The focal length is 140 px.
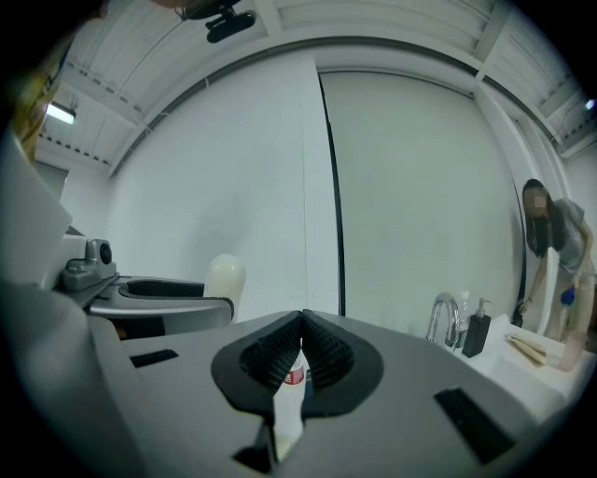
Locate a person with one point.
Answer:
(560, 248)

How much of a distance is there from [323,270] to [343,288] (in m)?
0.224

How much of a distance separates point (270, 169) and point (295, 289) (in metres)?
0.440

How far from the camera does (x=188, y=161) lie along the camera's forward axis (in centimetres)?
63.2

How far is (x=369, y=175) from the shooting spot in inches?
23.66

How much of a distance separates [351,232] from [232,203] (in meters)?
0.509

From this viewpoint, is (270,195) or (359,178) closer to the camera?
(270,195)

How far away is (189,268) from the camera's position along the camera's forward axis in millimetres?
555

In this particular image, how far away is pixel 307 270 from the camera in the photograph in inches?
17.14

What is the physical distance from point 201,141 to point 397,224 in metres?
1.148

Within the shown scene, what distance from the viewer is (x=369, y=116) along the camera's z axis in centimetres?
62.2

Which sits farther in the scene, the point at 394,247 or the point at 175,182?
the point at 175,182

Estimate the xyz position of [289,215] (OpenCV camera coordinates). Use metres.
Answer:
(-0.035, -0.081, 0.460)

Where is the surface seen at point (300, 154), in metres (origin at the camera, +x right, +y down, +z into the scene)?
(0.002, -0.311, 0.470)

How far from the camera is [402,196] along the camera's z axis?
56.4 centimetres

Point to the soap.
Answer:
[224, 276]

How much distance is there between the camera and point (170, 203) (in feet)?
2.089

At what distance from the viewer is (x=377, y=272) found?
56.2 cm

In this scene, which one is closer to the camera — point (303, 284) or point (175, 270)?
point (303, 284)
